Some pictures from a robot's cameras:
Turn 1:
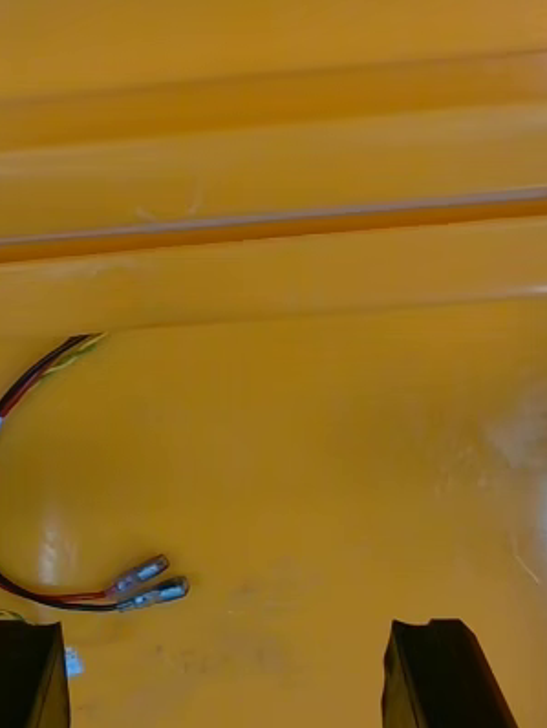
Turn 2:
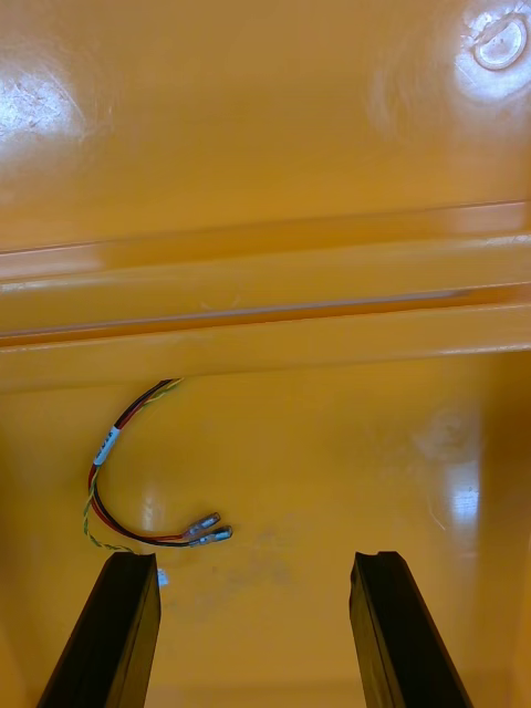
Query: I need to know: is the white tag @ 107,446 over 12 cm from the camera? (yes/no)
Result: yes
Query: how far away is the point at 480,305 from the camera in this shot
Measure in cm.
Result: approx. 12.2 cm
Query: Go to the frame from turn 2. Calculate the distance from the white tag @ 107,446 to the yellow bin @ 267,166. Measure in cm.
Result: approx. 14.3 cm
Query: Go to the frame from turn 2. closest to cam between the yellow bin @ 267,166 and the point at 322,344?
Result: the point at 322,344
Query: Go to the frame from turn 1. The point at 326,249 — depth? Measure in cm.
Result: approx. 12.4 cm
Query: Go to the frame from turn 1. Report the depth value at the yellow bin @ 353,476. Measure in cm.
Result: approx. 22.0 cm
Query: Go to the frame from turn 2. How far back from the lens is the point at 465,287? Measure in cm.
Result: approx. 12.1 cm
